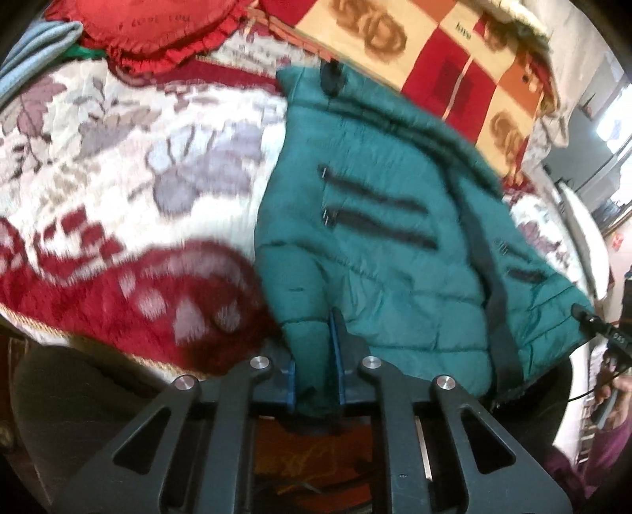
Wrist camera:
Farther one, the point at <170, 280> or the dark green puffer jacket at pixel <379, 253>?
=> The dark green puffer jacket at pixel <379, 253>.
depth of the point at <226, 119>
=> About 23.6 centimeters.
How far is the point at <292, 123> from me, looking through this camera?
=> About 23.5 centimeters.
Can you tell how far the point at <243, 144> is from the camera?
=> About 21.1 centimeters.
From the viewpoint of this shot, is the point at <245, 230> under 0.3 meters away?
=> Yes.
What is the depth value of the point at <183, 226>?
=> About 16.4 centimeters.
